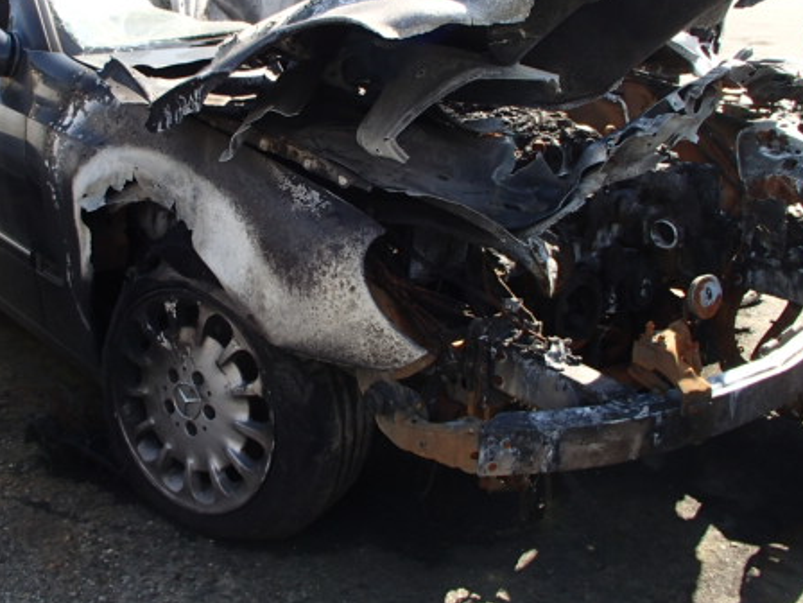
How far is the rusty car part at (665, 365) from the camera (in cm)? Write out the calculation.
Opposite edges: (630, 366), (703, 366)
True span ~ 12.8 cm
Span in the image = 703 - 630 = 73 px
Focal length ~ 930 px
Depth = focal length * true span / span in the image = 930 * 12.8 / 73 = 163.1 cm
